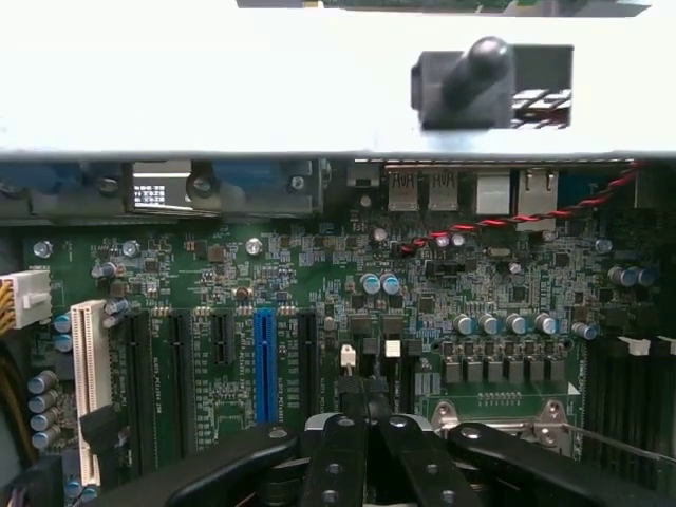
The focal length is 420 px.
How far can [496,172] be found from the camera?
0.564 ft

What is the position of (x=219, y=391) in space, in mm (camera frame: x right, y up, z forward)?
(-58, -66, 206)

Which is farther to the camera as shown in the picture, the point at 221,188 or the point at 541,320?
the point at 541,320

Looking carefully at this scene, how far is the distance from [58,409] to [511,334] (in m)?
0.23

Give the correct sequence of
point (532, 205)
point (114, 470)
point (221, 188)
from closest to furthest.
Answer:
1. point (221, 188)
2. point (532, 205)
3. point (114, 470)

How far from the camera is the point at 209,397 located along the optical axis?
0.21m

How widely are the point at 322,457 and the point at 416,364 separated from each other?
12.9 centimetres

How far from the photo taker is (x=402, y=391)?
20.6cm

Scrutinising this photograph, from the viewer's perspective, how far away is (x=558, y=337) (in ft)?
0.68

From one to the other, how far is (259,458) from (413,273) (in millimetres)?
132

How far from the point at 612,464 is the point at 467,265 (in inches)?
5.14

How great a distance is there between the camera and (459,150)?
52 mm

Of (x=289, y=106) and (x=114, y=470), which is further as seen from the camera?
(x=114, y=470)

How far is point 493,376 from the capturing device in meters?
0.20

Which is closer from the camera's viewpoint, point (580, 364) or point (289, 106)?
point (289, 106)

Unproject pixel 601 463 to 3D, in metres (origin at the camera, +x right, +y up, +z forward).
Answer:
(0.137, -0.106, 0.213)

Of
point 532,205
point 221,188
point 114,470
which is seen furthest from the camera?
point 114,470

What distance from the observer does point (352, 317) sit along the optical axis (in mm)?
202

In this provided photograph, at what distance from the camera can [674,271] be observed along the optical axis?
206mm

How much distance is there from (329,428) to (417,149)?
7.5cm

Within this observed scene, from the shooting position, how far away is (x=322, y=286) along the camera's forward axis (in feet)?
0.66

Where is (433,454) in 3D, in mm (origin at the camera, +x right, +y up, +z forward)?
(20, -41, 87)

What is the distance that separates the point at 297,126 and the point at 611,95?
0.128 feet
